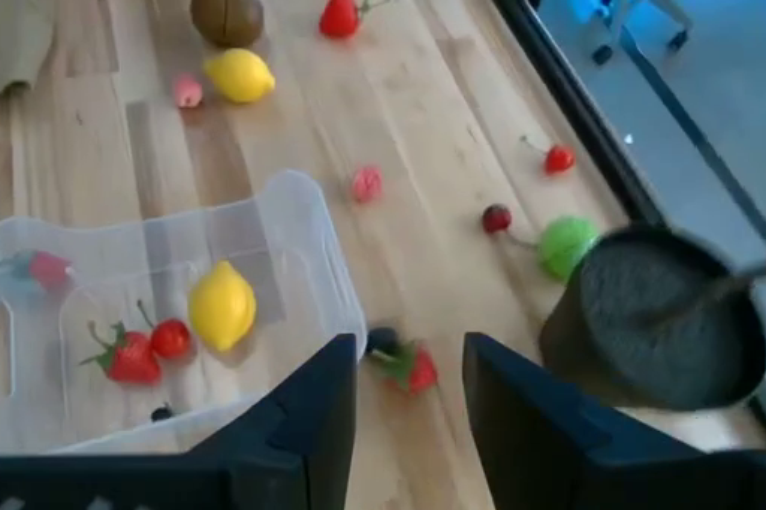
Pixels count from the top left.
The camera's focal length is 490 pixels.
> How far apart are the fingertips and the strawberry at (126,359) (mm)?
257 mm
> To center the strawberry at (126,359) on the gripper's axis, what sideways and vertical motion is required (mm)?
Left by 165 mm / down by 103 mm
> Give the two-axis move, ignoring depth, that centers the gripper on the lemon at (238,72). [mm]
Left by 121 mm / up by 69 mm
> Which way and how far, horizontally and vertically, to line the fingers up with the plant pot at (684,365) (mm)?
Right by 174 mm / down by 97 mm
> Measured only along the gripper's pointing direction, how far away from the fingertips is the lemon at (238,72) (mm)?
338 mm
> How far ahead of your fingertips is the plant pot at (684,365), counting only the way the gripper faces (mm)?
151 mm
